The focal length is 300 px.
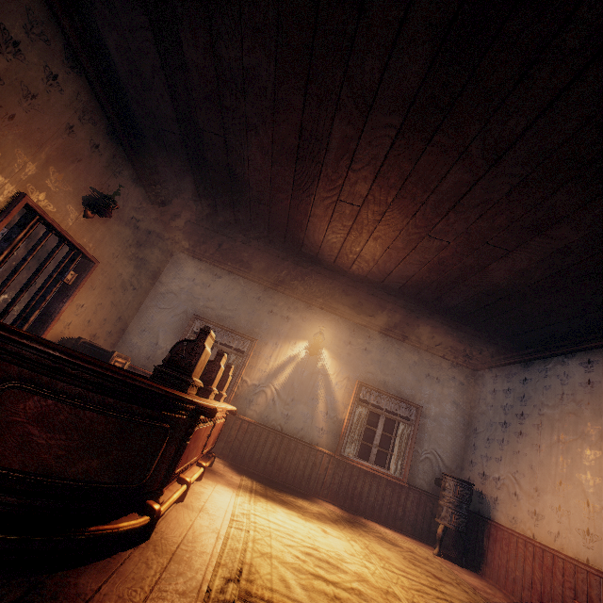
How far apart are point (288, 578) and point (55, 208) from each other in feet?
15.6

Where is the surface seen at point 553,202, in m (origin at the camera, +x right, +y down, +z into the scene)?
(2.55, -1.01, 3.05)

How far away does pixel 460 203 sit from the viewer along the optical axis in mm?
3461

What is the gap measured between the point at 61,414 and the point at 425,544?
6.83m

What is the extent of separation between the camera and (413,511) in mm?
6078

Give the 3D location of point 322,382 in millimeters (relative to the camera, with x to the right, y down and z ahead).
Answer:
(475, 1806, 6758)

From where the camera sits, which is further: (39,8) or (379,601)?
(39,8)

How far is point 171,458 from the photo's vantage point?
7.81 ft

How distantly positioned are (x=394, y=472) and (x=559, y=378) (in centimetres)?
351

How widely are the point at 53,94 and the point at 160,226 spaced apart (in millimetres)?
3117

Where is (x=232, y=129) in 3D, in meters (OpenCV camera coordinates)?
(-0.85, -2.12, 3.71)

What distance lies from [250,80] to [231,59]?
0.23m

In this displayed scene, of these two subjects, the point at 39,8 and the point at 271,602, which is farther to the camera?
the point at 39,8

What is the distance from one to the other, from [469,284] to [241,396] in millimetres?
4850

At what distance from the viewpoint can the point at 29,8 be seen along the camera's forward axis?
2799 millimetres

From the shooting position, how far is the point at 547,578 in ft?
13.3

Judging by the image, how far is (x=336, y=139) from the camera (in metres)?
3.31

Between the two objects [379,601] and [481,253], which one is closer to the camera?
[379,601]

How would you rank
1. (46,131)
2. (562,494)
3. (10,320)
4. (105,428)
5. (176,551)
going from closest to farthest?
(105,428) < (176,551) < (46,131) < (562,494) < (10,320)

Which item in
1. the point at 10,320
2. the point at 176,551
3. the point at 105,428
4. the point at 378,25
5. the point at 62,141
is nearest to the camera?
the point at 105,428

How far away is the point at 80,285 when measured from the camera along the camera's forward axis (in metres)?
4.68

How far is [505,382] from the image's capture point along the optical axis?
6238 millimetres

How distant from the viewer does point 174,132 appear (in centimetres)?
411
